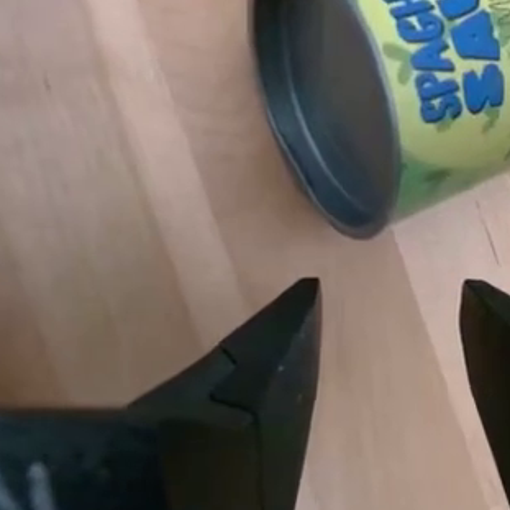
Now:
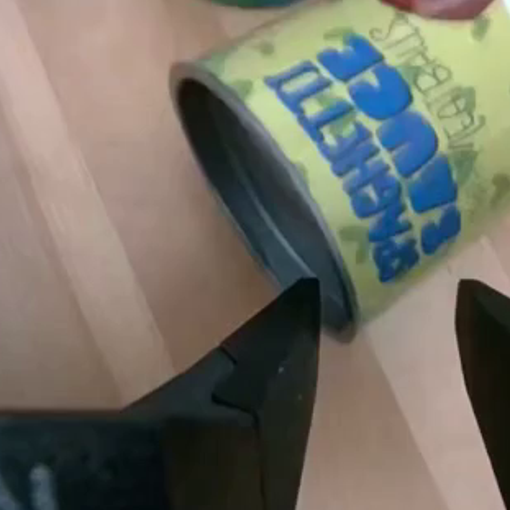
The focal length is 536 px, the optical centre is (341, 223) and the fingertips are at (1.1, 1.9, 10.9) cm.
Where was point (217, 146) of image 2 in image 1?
[274, 41]
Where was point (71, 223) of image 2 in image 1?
[140, 120]
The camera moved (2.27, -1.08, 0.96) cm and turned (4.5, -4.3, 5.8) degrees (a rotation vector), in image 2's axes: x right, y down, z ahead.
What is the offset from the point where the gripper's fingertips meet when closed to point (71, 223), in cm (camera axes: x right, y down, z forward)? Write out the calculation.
Match in image 1: (140, 120)
Lens distortion: small
Without the rotation = (140, 120) rotated by (-4.5, 4.3, -5.8) degrees = (180, 183)
Disparity in x = 180 − 71 = 109 px
Pixels from centre = 180 − 341 = -161 px
Depth = (focal length × move right − pixels from centre × move ahead) ÷ disparity = (536 × 2.27 − (-161) × 0.96) ÷ 109 = (1216.72 − (-154.56)) ÷ 109 = 1371.28 ÷ 109 = 12.6 cm
Right of the camera = (x − centre x) × depth ÷ focal length = (71 − 341) × 12.6 ÷ 536 = -6.3 cm
Down from the camera = (y − centre y) × depth ÷ focal length = (223 − 223) × 12.6 ÷ 536 = 0.0 cm
From the fingertips = (right, down, depth) − fingertips = (-6.3, 0.0, 12.6) − (1.1, 1.9, 10.9) = (-7.4, -1.9, 1.7) cm
Between the fingers? no
